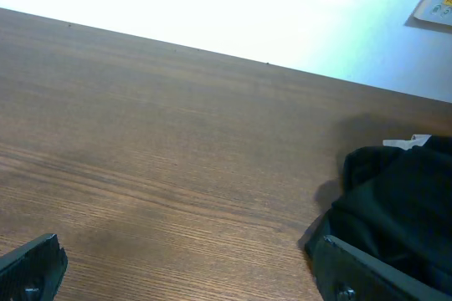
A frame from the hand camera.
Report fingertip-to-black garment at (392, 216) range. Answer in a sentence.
From the end effector fingertips to the black garment at (392, 216) it is 24.6 cm.
